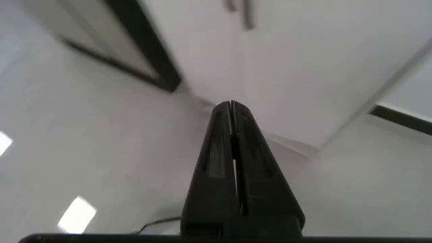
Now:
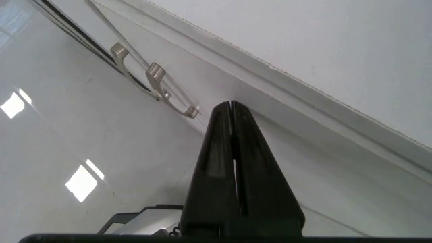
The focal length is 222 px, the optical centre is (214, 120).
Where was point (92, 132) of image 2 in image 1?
[110, 133]
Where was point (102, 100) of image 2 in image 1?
[117, 104]
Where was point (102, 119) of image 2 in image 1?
[120, 120]
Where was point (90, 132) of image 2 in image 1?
[108, 133]
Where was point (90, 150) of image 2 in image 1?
[111, 149]
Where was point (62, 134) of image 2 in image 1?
[81, 139]
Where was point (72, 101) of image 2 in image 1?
[87, 109]
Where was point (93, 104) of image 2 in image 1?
[109, 109]
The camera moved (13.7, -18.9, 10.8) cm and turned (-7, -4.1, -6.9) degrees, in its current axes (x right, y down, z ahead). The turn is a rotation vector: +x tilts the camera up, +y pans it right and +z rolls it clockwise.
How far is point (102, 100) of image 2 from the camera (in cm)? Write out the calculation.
In image 1: (117, 104)
Lens distortion: small
Corrected for the turn = (117, 104) rotated by (7, 4.1, 6.9) degrees = (138, 67)
Parallax in x = 138 - 102 = 36 px
Pixels from centre = 138 - 214 = -76 px
Depth = (focal length * move right - pixels from centre * move ahead) / parallax = (222 * 13.7 - (-76) * 10.8) / 36 = (3041.4 - (-820.8)) / 36 = 3862.2 / 36 = 107.3 cm
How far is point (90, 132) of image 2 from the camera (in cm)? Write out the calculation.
In image 1: (108, 133)
Lens distortion: small
Corrected for the turn = (108, 133) rotated by (7, 4.1, 6.9) degrees = (127, 94)
Parallax in y = 94 - 132 = -38 px
Pixels from centre = 94 - 120 = -26 px
Depth = (focal length * move down - pixels from centre * move ahead) / parallax = (222 * (-18.9) - (-26) * 10.8) / (-38) = (-4195.8 - (-280.8)) / (-38) = -3915 / (-38) = 103.0 cm
